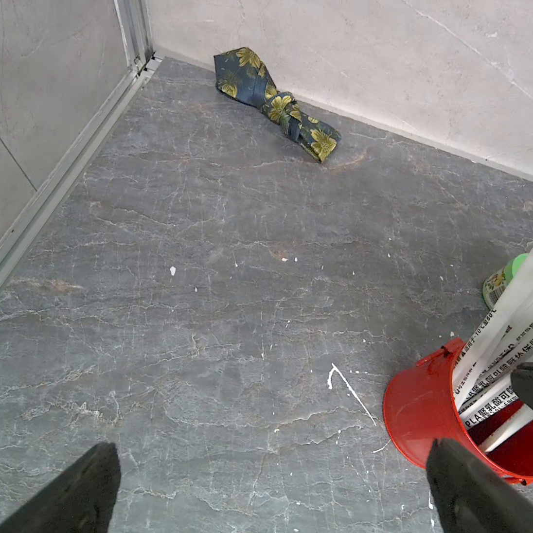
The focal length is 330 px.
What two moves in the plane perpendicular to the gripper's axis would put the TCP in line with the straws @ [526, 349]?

6.4 in to the right, 1.8 in down

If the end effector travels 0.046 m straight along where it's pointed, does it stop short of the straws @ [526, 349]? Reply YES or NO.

YES

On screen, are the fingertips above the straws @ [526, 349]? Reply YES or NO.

NO

